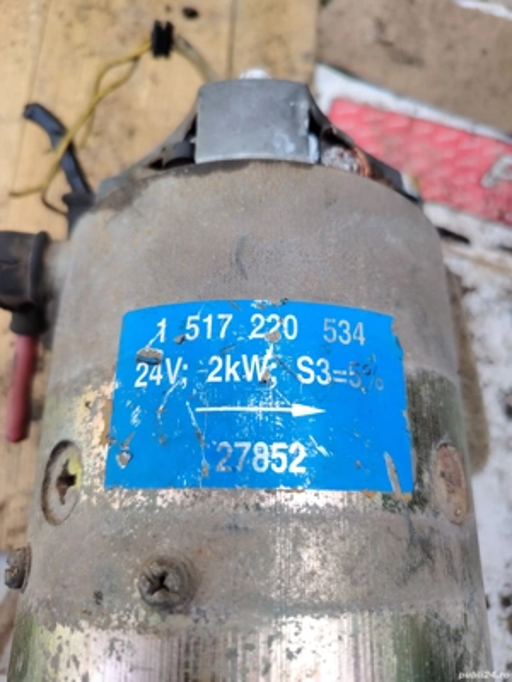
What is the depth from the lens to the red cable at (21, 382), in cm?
14.2
